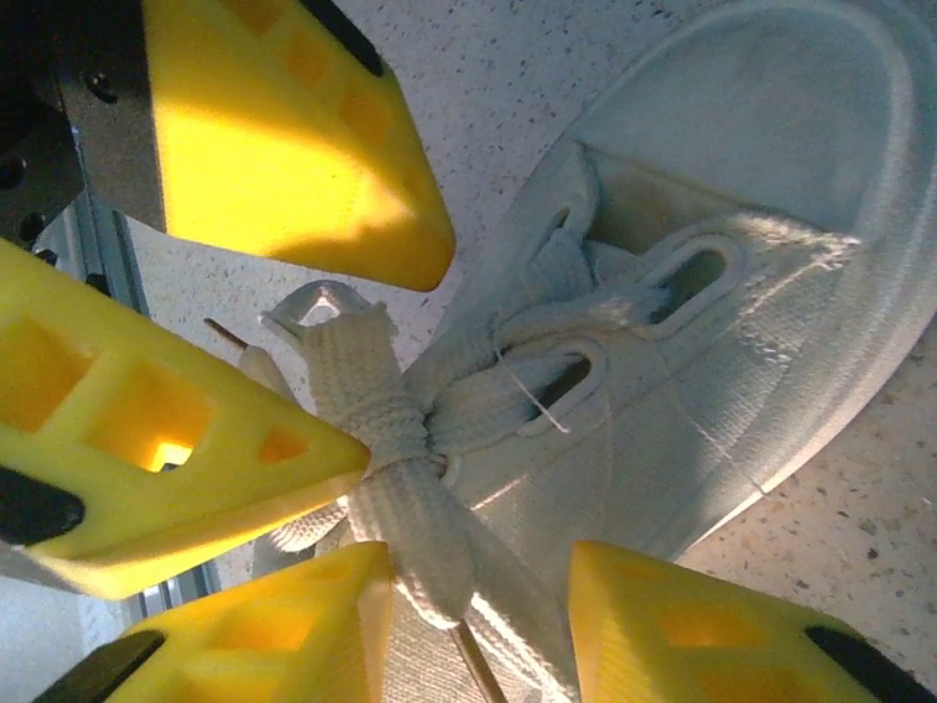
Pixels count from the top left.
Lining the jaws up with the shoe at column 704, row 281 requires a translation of 4.2 cm right and 3.7 cm up.
